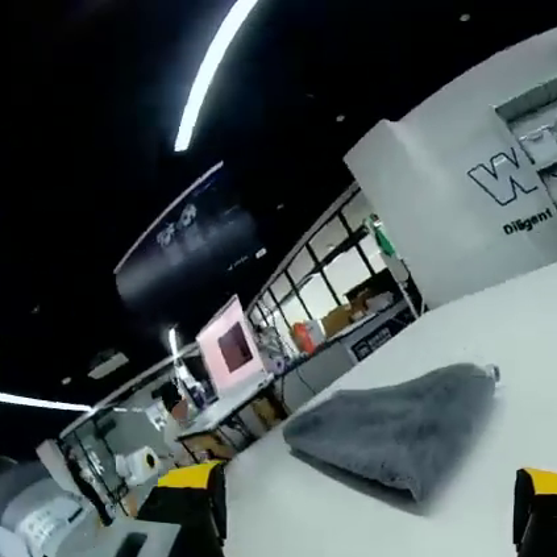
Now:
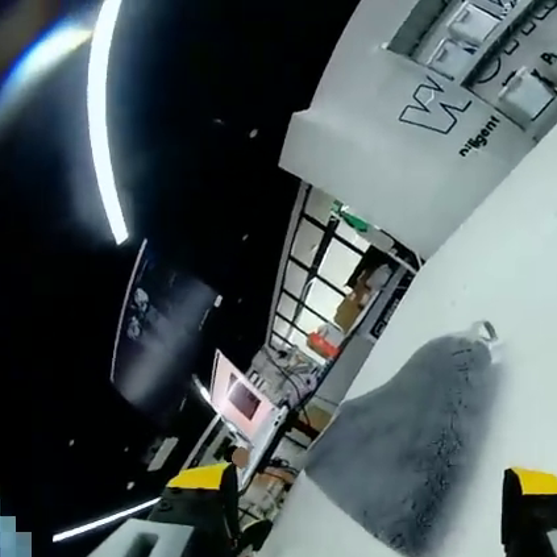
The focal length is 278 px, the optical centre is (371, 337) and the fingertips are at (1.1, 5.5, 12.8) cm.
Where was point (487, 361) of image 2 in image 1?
[490, 394]
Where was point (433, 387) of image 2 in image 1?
[443, 399]
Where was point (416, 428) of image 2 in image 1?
[415, 425]
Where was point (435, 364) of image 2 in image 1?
[454, 379]
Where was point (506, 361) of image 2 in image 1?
[504, 398]
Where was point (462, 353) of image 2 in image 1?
[480, 379]
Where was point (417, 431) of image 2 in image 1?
[416, 428]
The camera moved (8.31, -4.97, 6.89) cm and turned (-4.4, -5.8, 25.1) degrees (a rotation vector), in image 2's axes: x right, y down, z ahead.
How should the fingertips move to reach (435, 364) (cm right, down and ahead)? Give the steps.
In image 1: (454, 379)
Lens distortion: too large to triangulate
Depth by eye ~ 22.7 cm
Right of the camera = (x - centre x) * depth / focal length = (435 - 371) * 22.7 / 278 = 5.2 cm
Down from the camera = (y - centre y) * depth / focal length = (364 - 337) * 22.7 / 278 = 2.2 cm
From the fingertips = (right, down, depth) - fingertips = (5.2, 2.2, 22.7) - (1.1, 5.5, 12.8) = (4.1, -3.3, 9.9) cm
Between the fingers? no
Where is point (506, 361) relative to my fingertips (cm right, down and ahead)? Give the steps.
In image 1: (504, 398)
Lens distortion: large, but it mostly cancels out here
Without the rotation = (504, 398) rotated by (4.4, 5.8, -25.1) degrees = (548, 308)
Parallax in y = 308 - 361 = -53 px
Pixels from centre = 308 - 337 = -29 px
Depth = (focal length * move down - pixels from centre * move ahead) / parallax = (278 * (-4.97) - (-29) * 6.89) / (-53) = (-1381.66 - (-199.81)) / (-53) = -1181.85 / (-53) = 22.3 cm
Right of the camera ~ 11.9 cm
Down from the camera ~ 2.1 cm
From the fingertips = (right, down, depth) - fingertips = (11.9, 2.1, 22.3) - (1.1, 5.5, 12.8) = (10.8, -3.4, 9.5) cm
Between the fingers? no
